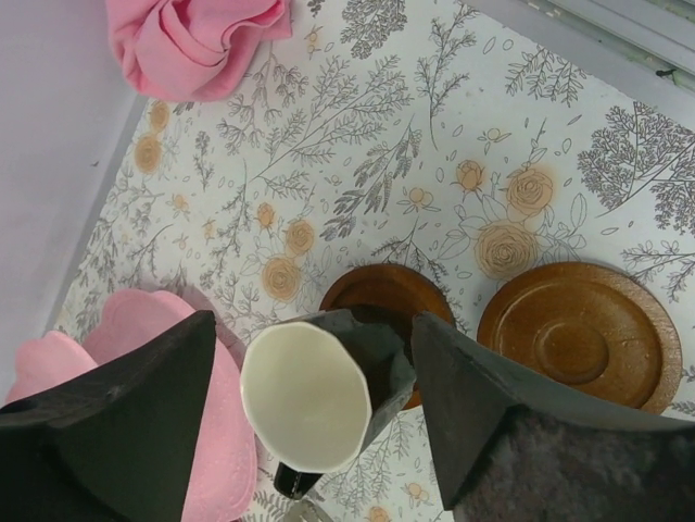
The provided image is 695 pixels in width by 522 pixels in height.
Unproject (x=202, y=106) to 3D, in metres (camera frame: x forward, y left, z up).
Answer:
(0.425, 0.134, 0.143)

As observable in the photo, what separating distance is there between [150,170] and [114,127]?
2.76 inches

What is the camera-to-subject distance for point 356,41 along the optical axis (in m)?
0.351

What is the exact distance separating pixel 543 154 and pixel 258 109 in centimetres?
22.8

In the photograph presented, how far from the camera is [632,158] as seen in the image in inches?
10.95

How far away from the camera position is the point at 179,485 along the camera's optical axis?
0.367 feet

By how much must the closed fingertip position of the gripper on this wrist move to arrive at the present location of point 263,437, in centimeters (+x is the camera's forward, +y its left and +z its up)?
(11.5, 3.7, -8.1)

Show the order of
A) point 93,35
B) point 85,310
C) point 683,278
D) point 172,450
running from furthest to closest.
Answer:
point 85,310 → point 93,35 → point 683,278 → point 172,450

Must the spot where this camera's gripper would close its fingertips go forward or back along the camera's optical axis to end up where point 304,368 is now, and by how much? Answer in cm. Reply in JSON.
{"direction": "forward", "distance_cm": 10.3}

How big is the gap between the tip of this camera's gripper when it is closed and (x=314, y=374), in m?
0.108

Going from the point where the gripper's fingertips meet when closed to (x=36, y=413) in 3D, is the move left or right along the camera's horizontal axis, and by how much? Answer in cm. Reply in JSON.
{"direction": "left", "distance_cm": 3.5}

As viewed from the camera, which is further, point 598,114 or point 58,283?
point 58,283

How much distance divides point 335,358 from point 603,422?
18.2cm

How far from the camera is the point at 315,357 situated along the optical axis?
0.811 ft

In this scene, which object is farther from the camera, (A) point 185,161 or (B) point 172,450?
(A) point 185,161

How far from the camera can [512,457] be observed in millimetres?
78

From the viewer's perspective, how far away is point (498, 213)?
314mm

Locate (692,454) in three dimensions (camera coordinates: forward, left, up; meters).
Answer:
(0.046, -0.032, -0.018)

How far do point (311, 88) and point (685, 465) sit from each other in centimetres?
36.5

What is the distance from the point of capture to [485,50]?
0.310 m

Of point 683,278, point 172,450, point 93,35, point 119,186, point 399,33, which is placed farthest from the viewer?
point 119,186

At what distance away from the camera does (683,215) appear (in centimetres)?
26.9

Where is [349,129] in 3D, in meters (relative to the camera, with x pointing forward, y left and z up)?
(0.359, 0.000, 0.099)

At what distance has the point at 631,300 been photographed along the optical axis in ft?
0.904

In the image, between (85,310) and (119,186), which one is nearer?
(119,186)

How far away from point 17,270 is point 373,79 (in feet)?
1.483

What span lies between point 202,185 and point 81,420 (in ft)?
1.286
